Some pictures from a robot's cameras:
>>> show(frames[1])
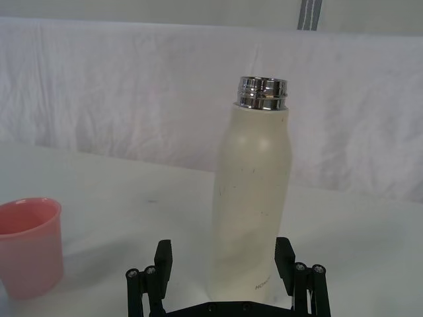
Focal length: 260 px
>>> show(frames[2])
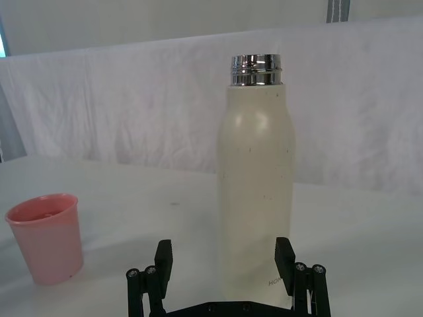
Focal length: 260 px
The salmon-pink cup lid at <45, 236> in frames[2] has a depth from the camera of 25.8 centimeters.
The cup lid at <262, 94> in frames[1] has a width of 2.4 centimeters.
